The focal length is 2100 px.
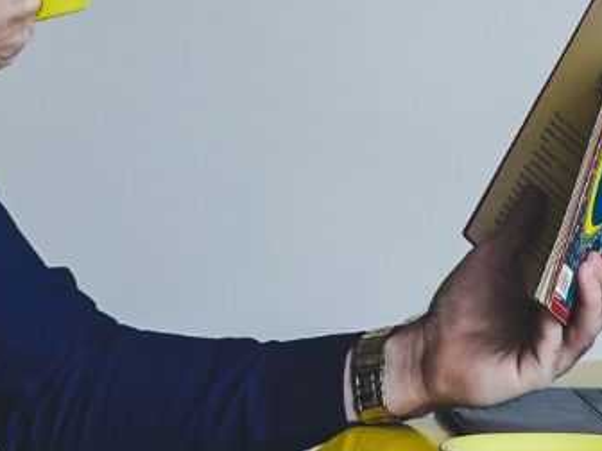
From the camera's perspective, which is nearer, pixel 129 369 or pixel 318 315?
pixel 129 369

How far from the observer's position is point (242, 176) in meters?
2.55

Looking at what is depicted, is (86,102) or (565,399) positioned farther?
(86,102)

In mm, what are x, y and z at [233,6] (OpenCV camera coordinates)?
(-81, -265, 2528)

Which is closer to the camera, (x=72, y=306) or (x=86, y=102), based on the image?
(x=72, y=306)

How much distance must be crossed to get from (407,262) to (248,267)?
19cm

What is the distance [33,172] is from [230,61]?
0.91 feet

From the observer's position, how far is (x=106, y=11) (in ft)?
8.32

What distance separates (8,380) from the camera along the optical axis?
1.63 meters

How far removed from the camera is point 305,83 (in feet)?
8.32

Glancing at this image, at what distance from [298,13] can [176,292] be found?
371mm

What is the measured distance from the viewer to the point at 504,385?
151 cm

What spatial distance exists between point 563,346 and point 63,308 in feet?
1.35

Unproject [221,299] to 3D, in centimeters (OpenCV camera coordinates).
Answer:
(-10, 9, 257)

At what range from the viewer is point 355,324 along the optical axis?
8.42 ft

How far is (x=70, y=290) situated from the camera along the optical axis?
169cm

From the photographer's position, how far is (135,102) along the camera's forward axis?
2544mm

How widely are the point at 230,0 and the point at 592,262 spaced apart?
120 cm

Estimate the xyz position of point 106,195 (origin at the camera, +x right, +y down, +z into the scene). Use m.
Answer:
(-0.24, -0.04, 2.56)

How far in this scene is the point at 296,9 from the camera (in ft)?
8.29

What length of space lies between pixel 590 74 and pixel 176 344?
40 centimetres
